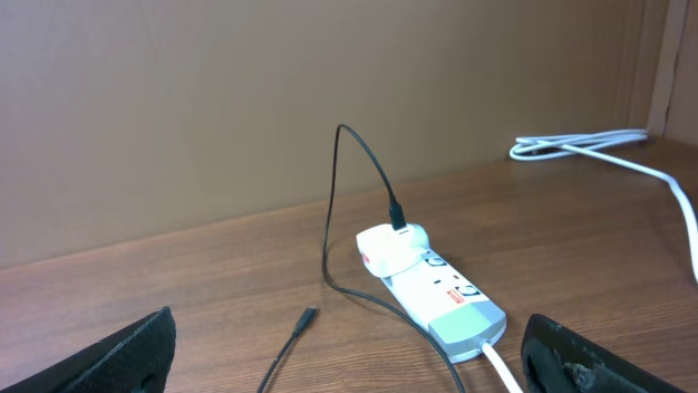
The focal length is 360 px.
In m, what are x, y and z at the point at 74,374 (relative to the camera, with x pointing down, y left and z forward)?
(0.031, 0.048, 0.062)

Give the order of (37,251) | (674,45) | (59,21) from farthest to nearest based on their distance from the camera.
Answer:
(37,251) → (674,45) → (59,21)

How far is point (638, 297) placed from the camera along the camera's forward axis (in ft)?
1.02

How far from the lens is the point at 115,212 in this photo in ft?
2.06

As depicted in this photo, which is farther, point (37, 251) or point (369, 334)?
point (37, 251)

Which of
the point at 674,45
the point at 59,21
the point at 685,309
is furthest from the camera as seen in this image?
the point at 674,45

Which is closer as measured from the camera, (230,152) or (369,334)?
(369,334)

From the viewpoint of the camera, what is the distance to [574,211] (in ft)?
1.47

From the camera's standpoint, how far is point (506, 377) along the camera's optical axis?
0.843 feet

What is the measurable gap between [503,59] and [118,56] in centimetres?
58.4

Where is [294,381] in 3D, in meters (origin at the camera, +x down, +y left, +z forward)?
(0.157, 0.046, 0.306)

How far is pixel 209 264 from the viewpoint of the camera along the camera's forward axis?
0.52 meters

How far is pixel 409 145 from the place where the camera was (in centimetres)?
61.9

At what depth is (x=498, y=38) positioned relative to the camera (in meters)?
0.56

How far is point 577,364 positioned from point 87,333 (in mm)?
522

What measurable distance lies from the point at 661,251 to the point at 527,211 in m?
0.14

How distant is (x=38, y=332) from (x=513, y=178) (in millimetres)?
689

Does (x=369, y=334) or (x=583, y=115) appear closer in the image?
(x=369, y=334)

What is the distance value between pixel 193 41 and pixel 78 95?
7.81 inches

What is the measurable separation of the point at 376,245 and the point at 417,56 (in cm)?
33.6

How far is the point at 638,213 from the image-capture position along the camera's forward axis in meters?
0.42

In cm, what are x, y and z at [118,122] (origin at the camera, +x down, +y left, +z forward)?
(-11.7, 36.3, 56.5)

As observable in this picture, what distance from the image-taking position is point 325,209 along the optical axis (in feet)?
1.98
